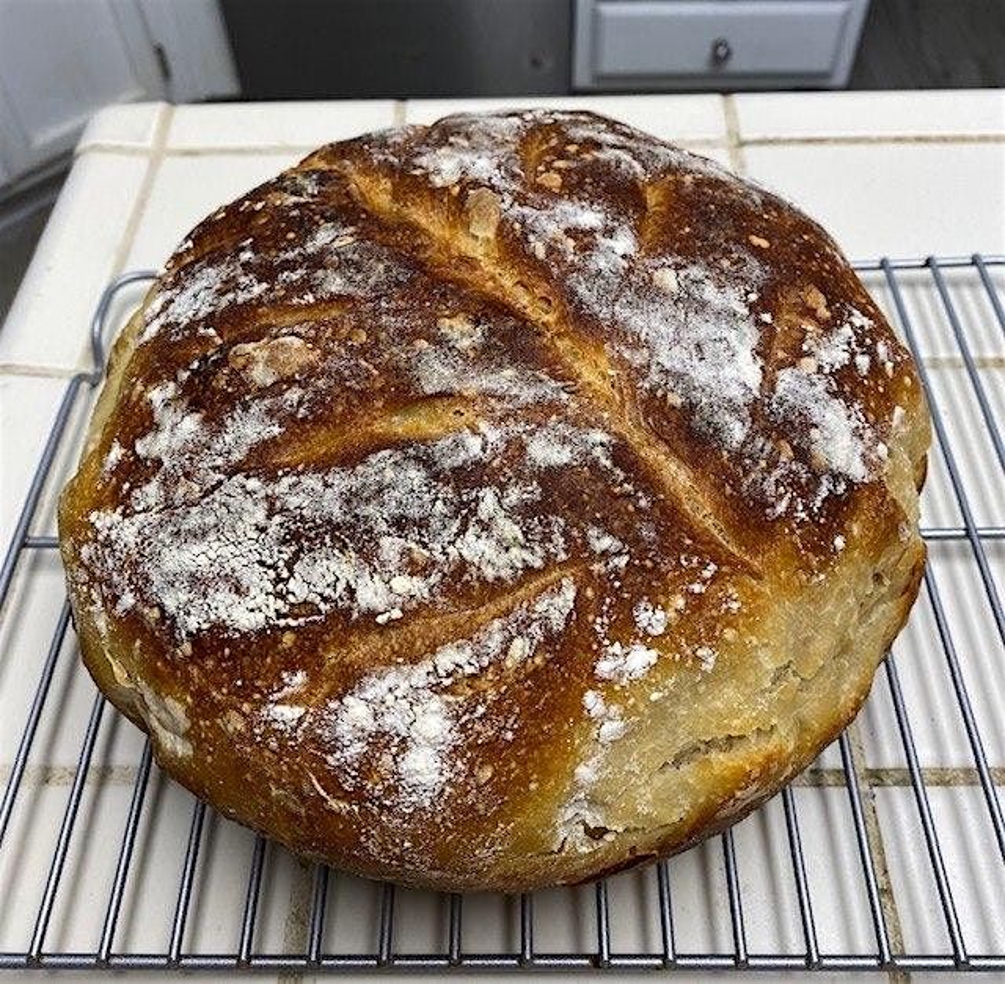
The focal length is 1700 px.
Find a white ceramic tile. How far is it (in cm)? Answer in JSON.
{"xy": [616, 107], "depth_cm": 74.8}
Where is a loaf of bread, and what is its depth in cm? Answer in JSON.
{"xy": [500, 501], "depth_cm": 48.5}
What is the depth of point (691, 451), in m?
0.495
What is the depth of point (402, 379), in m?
0.502
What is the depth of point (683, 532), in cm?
48.4
